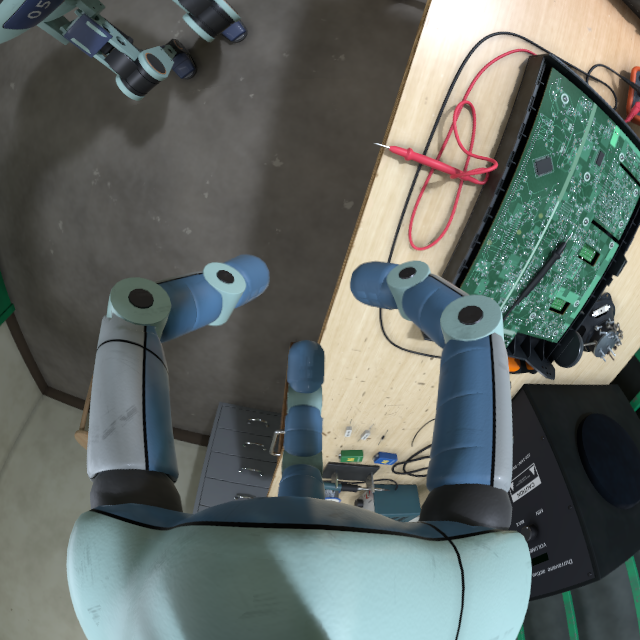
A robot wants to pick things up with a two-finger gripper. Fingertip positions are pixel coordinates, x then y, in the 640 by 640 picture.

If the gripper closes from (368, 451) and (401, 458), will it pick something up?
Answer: Yes

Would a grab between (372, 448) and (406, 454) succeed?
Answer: No

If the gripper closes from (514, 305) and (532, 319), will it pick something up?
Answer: No

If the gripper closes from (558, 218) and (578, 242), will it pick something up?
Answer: No

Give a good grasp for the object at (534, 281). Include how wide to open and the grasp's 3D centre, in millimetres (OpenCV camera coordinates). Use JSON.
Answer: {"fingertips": [[529, 262], [547, 281]], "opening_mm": 48, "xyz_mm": [257, -56, 294]}

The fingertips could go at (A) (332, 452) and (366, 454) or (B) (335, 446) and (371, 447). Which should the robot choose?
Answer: A

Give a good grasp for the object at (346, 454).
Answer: [[330, 452], [369, 454]]

